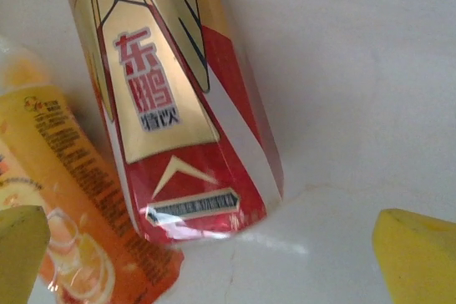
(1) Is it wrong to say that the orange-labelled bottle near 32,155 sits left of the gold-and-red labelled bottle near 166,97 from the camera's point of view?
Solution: no
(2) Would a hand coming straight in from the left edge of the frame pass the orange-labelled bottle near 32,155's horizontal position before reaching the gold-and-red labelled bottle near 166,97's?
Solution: yes
